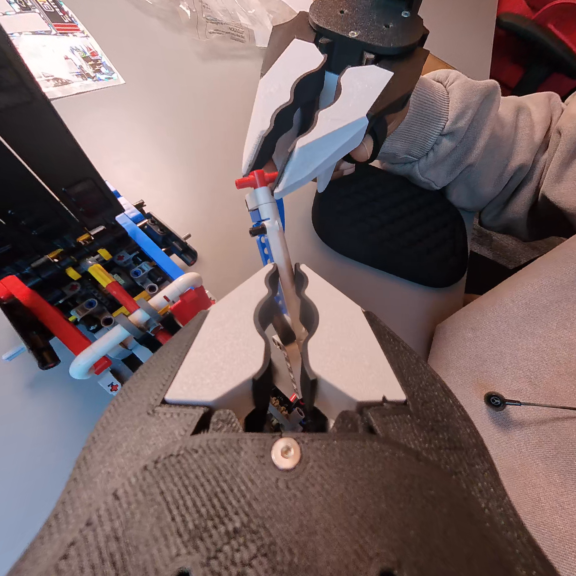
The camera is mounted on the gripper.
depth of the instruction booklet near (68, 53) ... 25 cm.
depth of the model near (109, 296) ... 16 cm.
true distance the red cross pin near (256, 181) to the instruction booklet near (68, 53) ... 30 cm.
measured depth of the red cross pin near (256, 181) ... 12 cm.
